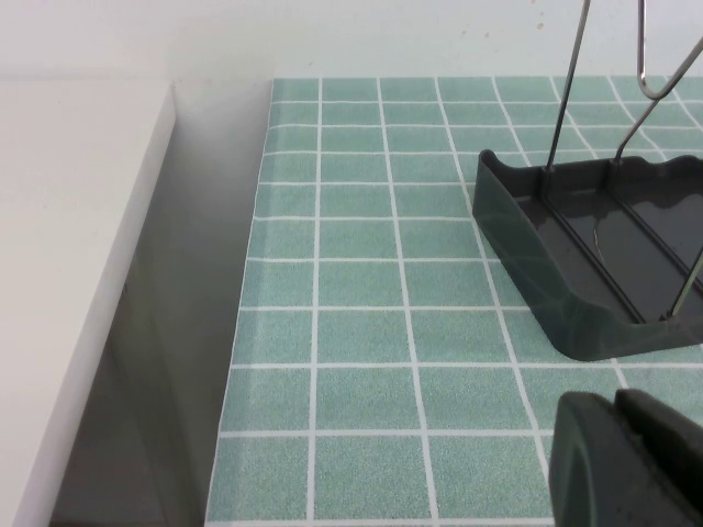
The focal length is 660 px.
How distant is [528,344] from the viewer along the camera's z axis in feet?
1.167

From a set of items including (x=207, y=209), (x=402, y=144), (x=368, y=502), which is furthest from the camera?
(x=207, y=209)

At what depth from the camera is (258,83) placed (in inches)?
23.44

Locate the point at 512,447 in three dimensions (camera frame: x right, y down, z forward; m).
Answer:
(0.076, 0.081, 0.306)

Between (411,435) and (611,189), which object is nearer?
(411,435)

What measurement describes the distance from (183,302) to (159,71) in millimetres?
277

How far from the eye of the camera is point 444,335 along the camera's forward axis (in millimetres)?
360

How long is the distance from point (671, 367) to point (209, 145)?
452 millimetres

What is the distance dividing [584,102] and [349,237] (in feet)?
0.976

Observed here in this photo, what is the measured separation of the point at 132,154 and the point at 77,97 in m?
0.119

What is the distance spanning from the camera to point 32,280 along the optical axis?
388 millimetres

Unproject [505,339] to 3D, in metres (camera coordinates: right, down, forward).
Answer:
(0.086, 0.037, 0.359)

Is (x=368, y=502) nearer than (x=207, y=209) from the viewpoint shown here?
Yes

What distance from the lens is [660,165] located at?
1.605 feet

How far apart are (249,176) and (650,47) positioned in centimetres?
37.7

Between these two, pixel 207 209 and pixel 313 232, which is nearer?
pixel 313 232

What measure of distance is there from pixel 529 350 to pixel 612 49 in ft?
1.115

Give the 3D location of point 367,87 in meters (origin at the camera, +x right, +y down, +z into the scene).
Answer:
(0.018, -0.166, 0.594)

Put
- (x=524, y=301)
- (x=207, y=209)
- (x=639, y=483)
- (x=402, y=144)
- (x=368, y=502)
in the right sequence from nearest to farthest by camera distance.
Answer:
1. (x=639, y=483)
2. (x=368, y=502)
3. (x=524, y=301)
4. (x=402, y=144)
5. (x=207, y=209)

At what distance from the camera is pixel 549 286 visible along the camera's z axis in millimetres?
356

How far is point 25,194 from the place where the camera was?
1.500ft

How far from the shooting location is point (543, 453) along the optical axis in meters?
0.304

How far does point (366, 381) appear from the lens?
335 mm
